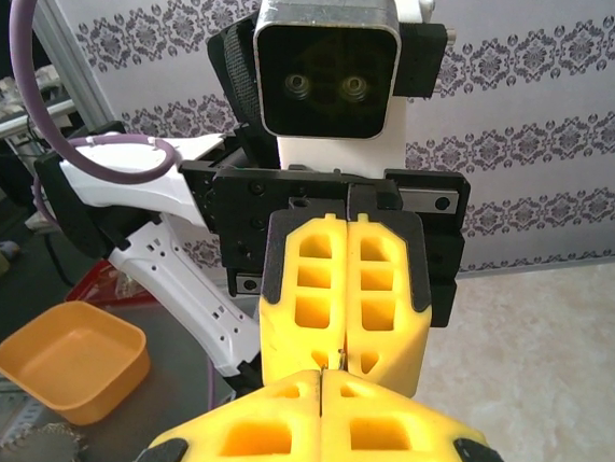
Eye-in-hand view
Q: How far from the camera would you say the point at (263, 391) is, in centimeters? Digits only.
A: 8.1
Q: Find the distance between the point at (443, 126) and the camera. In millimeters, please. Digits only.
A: 651
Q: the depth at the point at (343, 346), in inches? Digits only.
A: 4.4
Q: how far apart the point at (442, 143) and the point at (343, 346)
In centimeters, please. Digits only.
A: 61.7
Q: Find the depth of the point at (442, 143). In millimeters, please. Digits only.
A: 668
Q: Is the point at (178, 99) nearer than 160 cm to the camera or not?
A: yes
